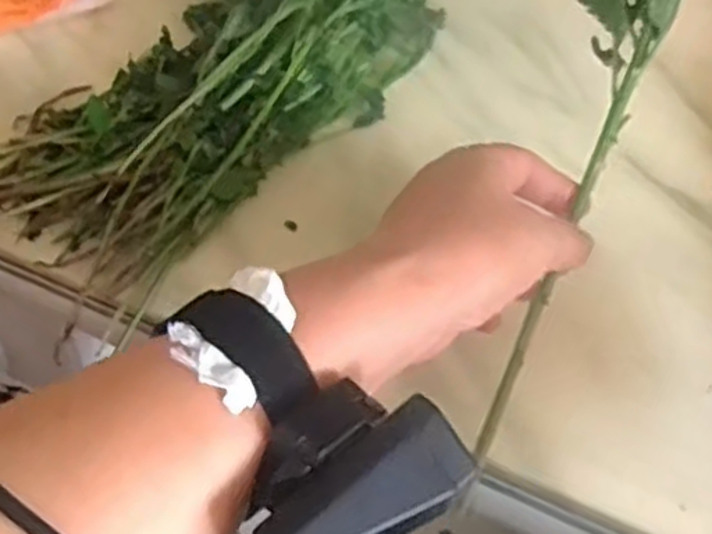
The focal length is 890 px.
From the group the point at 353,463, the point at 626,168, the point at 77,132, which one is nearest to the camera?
the point at 353,463

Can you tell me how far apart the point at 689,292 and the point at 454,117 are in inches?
5.90

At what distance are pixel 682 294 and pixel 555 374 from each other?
0.084 metres

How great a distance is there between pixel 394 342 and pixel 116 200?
7.08 inches

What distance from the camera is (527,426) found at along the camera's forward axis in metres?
0.424

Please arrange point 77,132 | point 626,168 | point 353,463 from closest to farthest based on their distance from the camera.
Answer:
point 353,463, point 77,132, point 626,168

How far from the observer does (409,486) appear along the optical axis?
0.876 feet

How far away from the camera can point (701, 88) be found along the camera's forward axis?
1.764 feet

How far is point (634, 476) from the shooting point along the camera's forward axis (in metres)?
0.423

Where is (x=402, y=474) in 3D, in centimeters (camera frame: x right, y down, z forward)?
(1.3, 6.1, 26.7)

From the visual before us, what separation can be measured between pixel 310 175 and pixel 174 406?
8.97 inches

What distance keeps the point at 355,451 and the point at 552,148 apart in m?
0.287

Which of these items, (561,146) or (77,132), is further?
(561,146)

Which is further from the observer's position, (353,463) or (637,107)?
(637,107)

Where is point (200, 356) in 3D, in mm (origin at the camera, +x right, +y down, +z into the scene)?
(-47, 27, 268)

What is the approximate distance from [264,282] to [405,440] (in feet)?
0.213

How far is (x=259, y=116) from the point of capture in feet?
1.454

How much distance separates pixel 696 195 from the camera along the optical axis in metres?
0.498

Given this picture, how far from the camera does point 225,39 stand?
449 millimetres

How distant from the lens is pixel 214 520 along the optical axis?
26.1cm

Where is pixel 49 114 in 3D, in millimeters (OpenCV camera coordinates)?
(-162, -81, 455)

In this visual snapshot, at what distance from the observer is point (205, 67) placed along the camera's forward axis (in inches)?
17.48

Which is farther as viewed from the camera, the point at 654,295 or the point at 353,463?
the point at 654,295
